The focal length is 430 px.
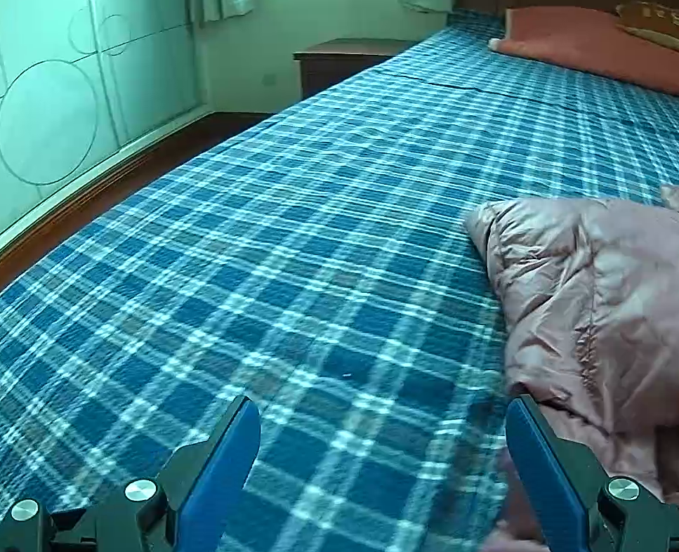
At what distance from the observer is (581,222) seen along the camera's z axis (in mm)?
222

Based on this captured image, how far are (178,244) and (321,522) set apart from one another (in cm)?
22.8

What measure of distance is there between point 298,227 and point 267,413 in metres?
0.159

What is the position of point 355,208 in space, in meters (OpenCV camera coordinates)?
(0.012, -0.052, 0.335)

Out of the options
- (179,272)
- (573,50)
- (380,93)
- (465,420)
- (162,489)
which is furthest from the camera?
(573,50)

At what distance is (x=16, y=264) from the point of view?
1.395 m

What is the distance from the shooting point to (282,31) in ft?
5.837

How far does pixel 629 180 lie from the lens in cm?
38.2

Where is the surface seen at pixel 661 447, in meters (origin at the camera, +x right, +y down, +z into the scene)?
(0.139, 0.075, 0.140)

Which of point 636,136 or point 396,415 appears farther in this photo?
point 636,136

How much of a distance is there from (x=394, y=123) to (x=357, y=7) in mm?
1440

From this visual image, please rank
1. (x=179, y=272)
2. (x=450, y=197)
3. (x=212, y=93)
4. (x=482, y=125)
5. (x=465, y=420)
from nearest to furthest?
(x=465, y=420)
(x=179, y=272)
(x=450, y=197)
(x=482, y=125)
(x=212, y=93)

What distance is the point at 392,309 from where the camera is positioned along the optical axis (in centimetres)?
24.4

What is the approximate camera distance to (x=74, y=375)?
21.3 cm

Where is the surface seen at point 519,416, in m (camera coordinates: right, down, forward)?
(0.045, 0.035, 0.098)

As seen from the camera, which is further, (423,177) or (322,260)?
(423,177)

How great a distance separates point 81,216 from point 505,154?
1.785 meters

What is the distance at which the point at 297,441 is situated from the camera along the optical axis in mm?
182

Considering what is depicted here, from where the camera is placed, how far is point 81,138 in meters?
1.572

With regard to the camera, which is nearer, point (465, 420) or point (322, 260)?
point (465, 420)

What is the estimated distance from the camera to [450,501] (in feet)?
0.503

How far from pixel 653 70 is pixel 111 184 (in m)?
2.137

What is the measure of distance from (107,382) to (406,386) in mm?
161
